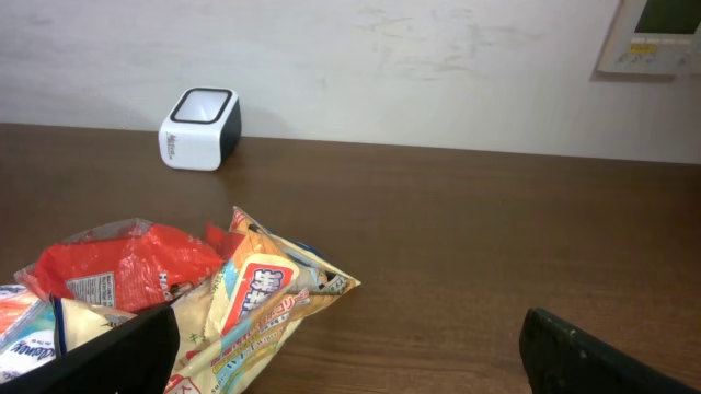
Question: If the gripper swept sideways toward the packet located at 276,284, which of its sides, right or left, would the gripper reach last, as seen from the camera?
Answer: Left

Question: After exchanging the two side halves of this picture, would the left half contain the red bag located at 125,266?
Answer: No

